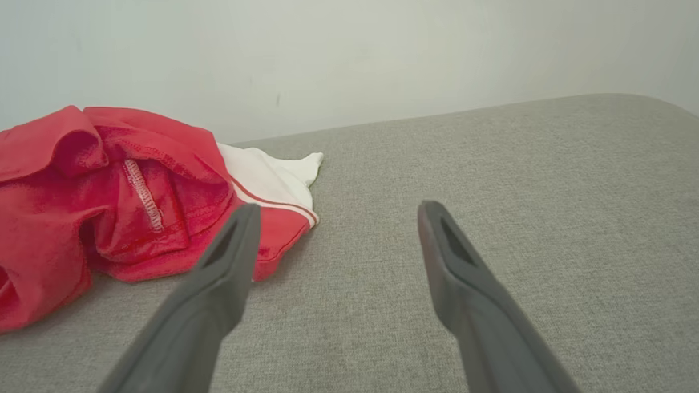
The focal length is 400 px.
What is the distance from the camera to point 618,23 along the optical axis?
53.9 centimetres

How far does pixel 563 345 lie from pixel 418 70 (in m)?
0.475

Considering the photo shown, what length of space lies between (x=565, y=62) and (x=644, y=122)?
0.798ft

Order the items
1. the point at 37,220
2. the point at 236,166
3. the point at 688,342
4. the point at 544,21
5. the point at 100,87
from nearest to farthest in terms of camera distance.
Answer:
the point at 688,342 → the point at 37,220 → the point at 236,166 → the point at 544,21 → the point at 100,87

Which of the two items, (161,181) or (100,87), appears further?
(100,87)

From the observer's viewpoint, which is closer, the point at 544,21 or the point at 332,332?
the point at 332,332

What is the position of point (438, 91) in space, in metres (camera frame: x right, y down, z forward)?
(0.136, -0.161, 0.594)

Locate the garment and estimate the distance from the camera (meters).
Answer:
[87,205], 0.242 meters

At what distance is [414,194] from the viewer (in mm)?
296

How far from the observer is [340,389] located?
7.12 inches

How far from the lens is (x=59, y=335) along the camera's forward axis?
230mm

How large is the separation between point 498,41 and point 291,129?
33.7 cm

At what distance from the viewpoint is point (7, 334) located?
0.775 feet

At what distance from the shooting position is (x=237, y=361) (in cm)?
20.0

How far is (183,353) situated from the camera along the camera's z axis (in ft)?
0.219

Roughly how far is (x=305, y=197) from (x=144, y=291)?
126 millimetres

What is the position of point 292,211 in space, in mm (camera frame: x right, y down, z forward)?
(-39, 10, 268)

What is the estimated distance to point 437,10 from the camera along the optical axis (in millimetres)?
541
